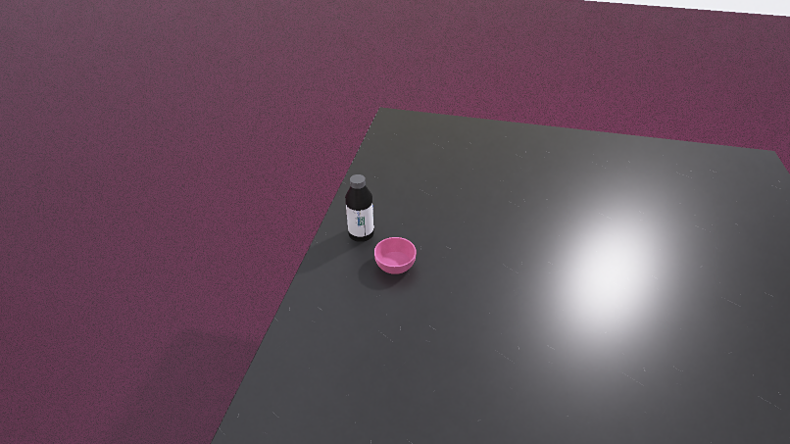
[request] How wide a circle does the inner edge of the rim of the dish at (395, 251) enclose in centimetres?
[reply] 7.8
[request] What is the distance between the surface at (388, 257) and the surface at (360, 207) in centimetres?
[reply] 11.8
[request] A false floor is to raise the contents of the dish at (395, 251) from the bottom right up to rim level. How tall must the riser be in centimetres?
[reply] 3.0
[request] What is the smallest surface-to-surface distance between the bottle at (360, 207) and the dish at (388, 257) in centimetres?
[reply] 4.7
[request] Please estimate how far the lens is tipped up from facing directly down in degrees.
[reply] 49
